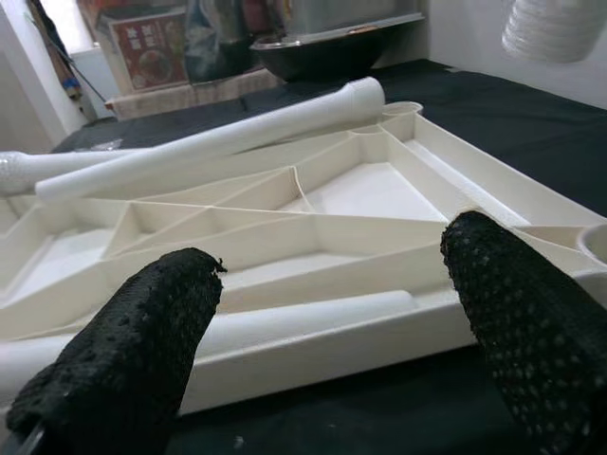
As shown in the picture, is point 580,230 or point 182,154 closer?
point 580,230

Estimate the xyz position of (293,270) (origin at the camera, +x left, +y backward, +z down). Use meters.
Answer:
(0.008, -0.248, 0.029)

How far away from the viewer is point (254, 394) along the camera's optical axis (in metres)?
0.173

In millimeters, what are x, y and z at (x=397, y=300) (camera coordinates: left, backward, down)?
(-41, -171, 34)

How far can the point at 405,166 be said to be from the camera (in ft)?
1.142

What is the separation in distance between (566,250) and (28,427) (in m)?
0.186

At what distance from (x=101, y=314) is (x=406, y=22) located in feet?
2.785

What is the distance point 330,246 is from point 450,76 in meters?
0.555

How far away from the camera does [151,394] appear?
0.208ft

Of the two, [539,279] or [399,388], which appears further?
[399,388]

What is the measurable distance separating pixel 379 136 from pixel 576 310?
13.65 inches

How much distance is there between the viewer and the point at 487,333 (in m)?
0.079

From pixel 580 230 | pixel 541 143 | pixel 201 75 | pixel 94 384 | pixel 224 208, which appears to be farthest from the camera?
pixel 201 75

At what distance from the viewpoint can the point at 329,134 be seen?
408mm

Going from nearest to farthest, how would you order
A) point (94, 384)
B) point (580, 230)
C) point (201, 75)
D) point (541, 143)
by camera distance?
point (94, 384) → point (580, 230) → point (541, 143) → point (201, 75)

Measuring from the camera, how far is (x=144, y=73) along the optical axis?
102.8cm

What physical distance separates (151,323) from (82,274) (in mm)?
212

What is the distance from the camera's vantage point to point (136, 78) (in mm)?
1031

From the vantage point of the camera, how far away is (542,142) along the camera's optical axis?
0.376 meters

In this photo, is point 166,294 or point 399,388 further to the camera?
point 399,388

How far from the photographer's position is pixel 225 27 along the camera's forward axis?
102.4 cm

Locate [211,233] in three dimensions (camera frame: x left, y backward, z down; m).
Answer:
(0.070, -0.285, 0.006)
